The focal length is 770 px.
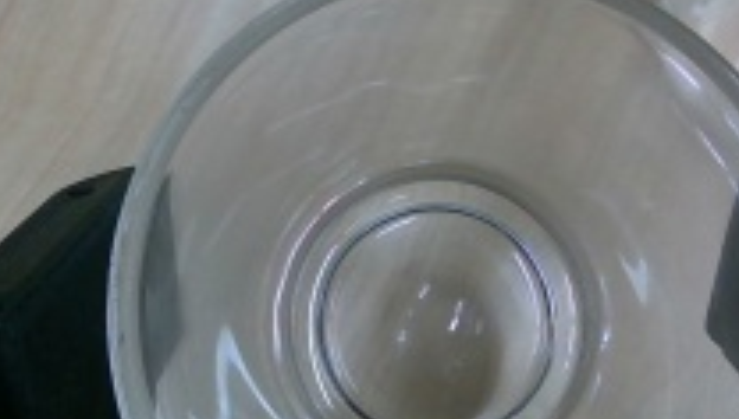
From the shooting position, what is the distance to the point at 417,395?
0.155 meters

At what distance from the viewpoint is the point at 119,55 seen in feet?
0.671

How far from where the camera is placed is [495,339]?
0.154m

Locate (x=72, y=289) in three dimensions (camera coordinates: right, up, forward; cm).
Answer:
(-3.0, -0.8, 7.8)

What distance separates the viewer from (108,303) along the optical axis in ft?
0.270

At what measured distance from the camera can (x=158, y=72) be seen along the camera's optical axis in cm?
20.3

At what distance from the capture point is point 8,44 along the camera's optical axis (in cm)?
20.7

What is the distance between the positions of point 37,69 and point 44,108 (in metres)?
0.012

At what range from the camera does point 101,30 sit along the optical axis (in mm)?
206

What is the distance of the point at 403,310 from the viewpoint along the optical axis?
156 mm

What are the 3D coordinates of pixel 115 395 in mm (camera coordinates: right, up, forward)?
(-28, -21, 86)
